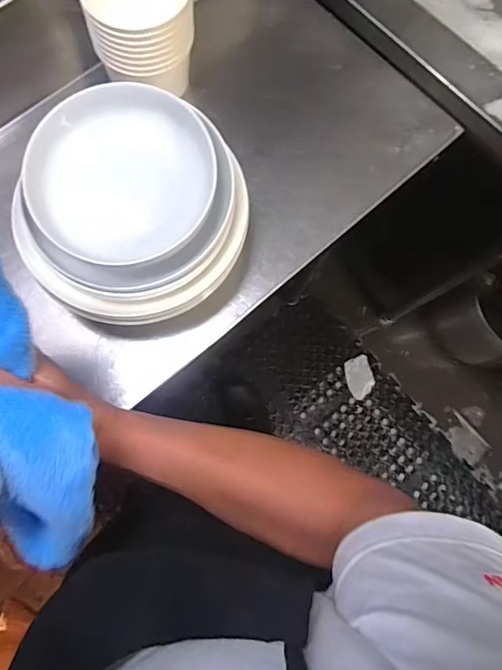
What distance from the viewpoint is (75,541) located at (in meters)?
0.332

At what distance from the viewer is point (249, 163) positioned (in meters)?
0.602

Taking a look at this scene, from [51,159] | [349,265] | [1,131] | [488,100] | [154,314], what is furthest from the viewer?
[349,265]

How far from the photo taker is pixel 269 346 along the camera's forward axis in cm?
140.0

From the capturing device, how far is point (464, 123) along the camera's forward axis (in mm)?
666

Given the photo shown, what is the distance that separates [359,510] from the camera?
1.216 feet

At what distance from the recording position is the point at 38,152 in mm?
454

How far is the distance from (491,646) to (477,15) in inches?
32.15

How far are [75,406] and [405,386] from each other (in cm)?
132.6

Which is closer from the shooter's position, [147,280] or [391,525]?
[391,525]

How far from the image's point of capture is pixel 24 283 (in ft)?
1.787

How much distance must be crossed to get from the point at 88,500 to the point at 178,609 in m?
0.085

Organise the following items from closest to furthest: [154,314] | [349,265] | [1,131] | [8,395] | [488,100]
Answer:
1. [8,395]
2. [154,314]
3. [1,131]
4. [488,100]
5. [349,265]

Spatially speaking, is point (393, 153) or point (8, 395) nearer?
point (8, 395)

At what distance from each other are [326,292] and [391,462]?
510mm

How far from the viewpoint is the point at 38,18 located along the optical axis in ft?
1.766

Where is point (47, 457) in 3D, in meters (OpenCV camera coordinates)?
(-0.124, 0.073, 0.290)

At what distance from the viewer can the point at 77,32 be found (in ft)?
1.895

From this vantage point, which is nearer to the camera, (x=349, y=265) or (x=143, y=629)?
(x=143, y=629)

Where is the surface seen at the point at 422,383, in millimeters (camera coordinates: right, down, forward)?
(495, 135, 1475)

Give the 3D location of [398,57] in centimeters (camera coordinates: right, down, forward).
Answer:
(20.8, -39.6, 66.9)

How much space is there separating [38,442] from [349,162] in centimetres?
51.0

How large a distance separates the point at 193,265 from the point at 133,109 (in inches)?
6.90
